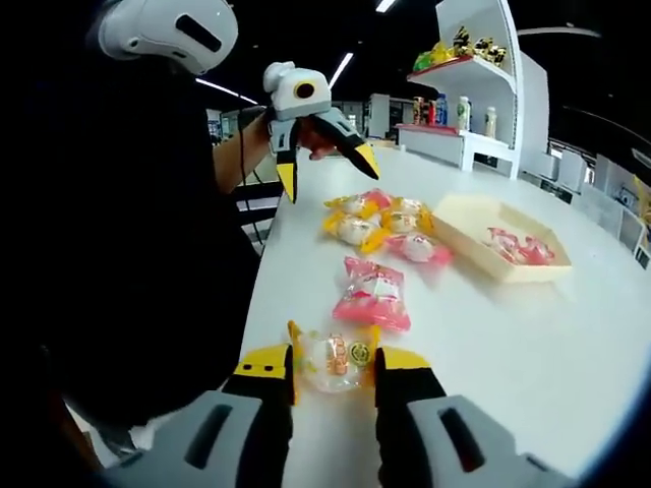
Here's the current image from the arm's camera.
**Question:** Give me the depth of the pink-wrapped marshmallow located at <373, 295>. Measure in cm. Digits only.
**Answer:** 13.3

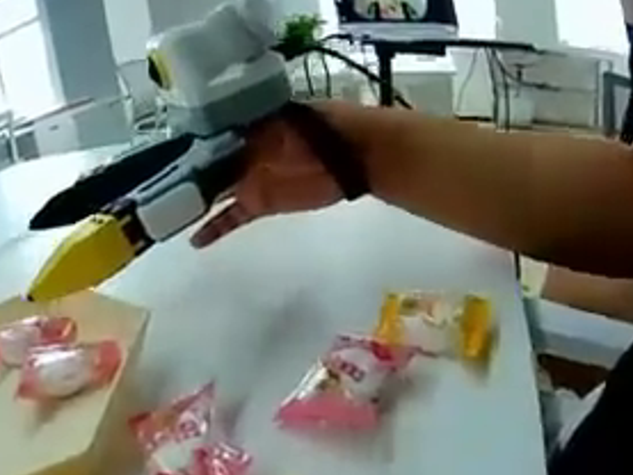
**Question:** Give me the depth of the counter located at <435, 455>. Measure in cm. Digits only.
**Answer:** 19.1

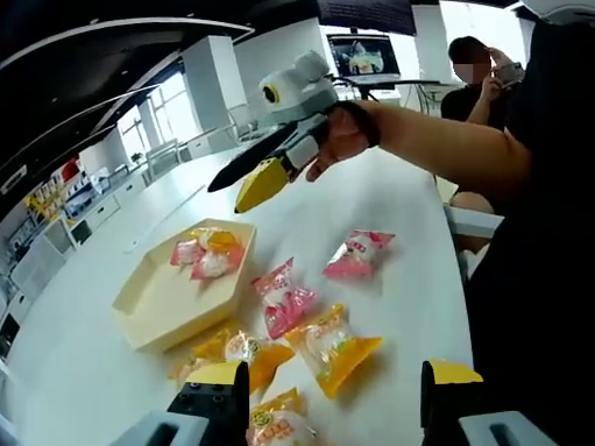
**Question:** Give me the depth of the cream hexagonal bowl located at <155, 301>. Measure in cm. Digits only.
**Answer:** 26.4

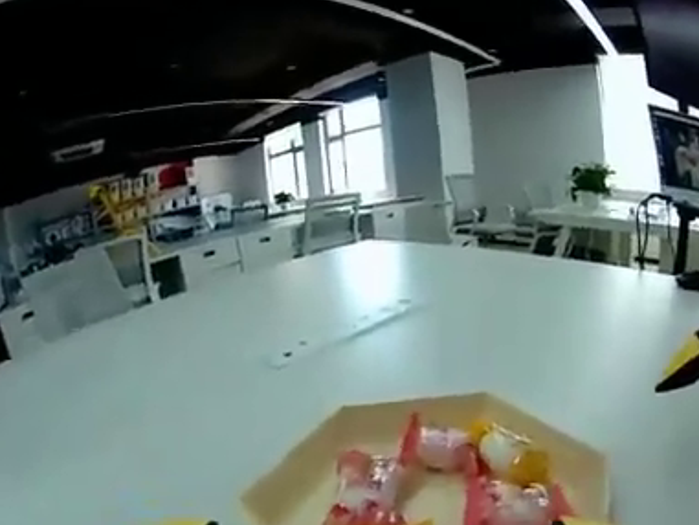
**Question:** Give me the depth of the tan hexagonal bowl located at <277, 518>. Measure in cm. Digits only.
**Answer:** 19.1

